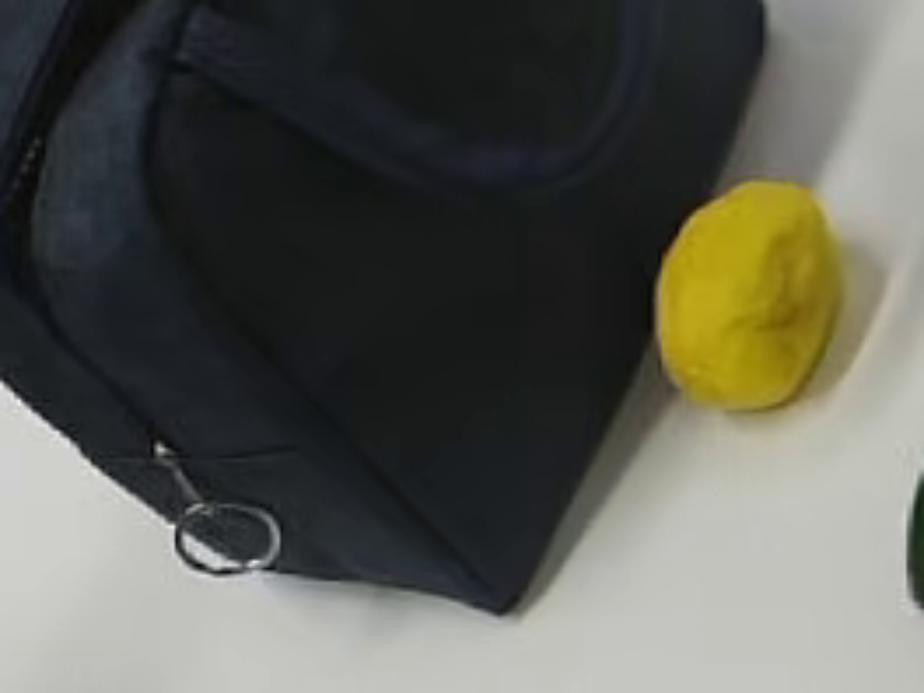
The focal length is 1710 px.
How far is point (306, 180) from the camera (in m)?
0.41
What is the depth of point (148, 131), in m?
0.39
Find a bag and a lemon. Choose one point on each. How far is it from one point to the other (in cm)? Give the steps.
Bag: at (316, 99), depth ≈ 40.3 cm
Lemon: at (750, 274), depth ≈ 46.1 cm
Offset in the image plane ≈ 11.6 cm
Depth offset = 46.1 - 40.3 = 5.8 cm
Distance = √(offset in the image plane² + depth offset²) = √(11.6² + 5.8²) = 13.0 cm
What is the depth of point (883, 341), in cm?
47.5
